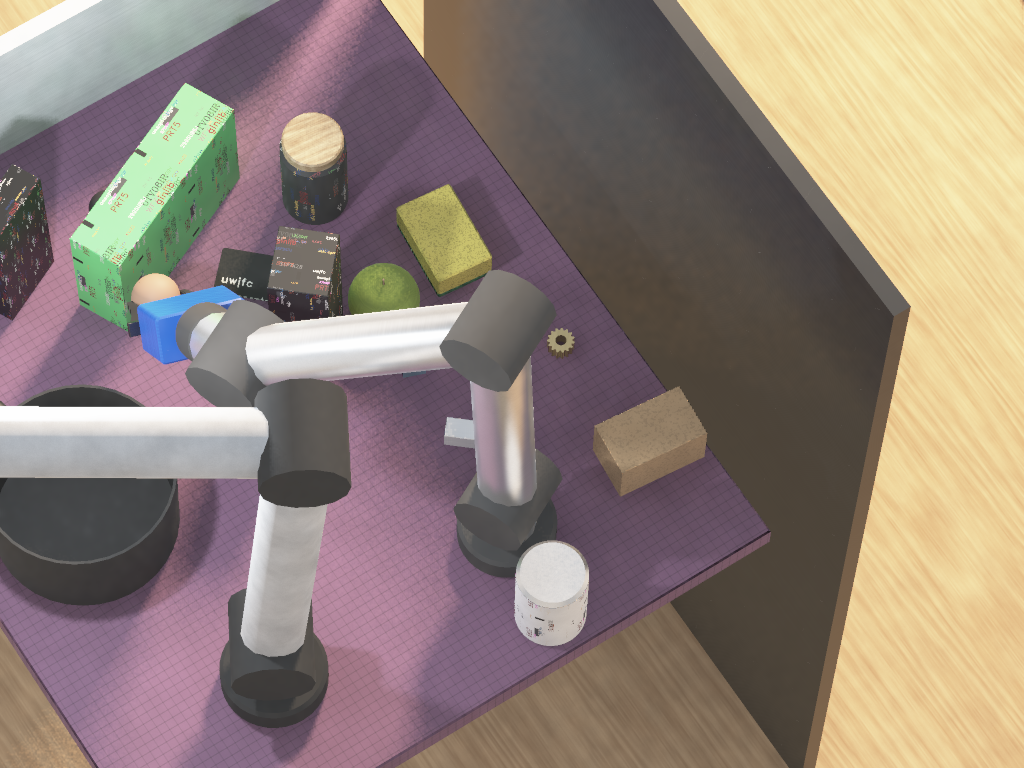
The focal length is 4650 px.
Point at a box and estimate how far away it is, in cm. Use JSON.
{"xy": [649, 441], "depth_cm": 480.0}
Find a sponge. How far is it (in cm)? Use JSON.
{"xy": [444, 240], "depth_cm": 492.0}
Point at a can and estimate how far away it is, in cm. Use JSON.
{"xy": [551, 593], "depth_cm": 467.3}
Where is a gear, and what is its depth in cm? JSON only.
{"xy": [560, 338], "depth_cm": 490.9}
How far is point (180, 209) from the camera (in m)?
4.86
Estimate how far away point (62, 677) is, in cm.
474.5
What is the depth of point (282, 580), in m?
4.44
